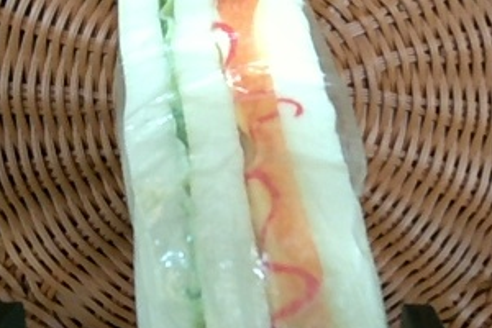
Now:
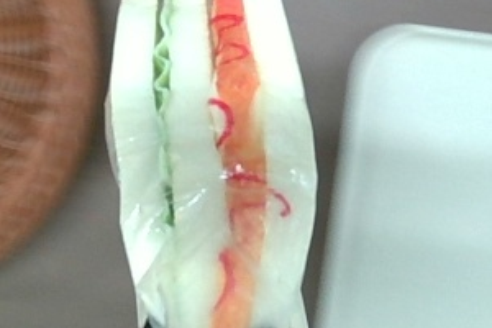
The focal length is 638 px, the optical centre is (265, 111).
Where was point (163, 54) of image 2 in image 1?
moved
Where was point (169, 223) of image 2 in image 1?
moved
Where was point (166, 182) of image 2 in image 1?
moved
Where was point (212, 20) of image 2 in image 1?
moved
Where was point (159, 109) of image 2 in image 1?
moved
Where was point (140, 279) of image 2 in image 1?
moved
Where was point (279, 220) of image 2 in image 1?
moved
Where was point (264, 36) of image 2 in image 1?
moved
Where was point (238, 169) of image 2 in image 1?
moved
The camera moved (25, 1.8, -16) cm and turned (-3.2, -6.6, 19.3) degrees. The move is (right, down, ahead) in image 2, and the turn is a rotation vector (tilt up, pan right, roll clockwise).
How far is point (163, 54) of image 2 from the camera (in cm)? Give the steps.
Match in image 1: it moved, so can't triangulate
Depth by eye ≈ 15.9 cm
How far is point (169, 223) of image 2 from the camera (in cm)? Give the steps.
Match in image 1: it moved, so can't triangulate
Depth by eye ≈ 13.5 cm
